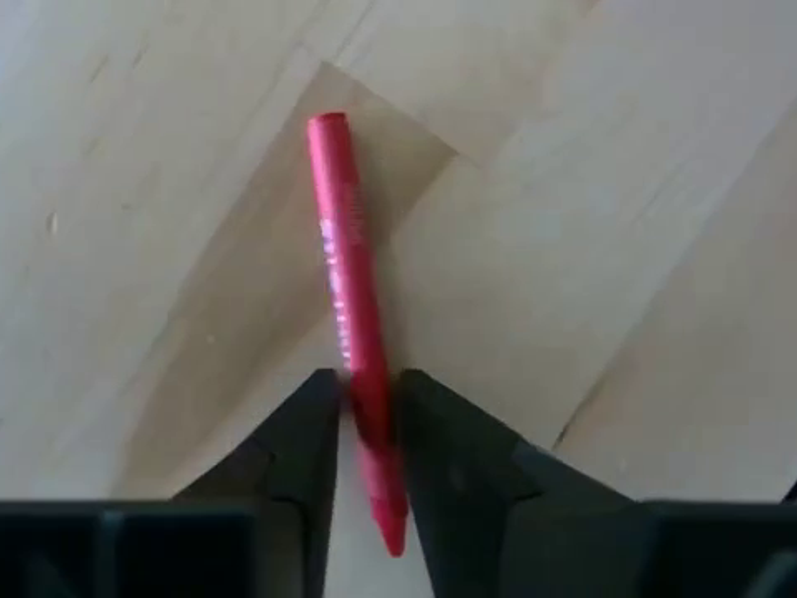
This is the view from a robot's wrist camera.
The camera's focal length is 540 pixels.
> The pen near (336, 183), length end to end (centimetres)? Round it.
8
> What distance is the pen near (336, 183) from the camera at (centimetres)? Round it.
9
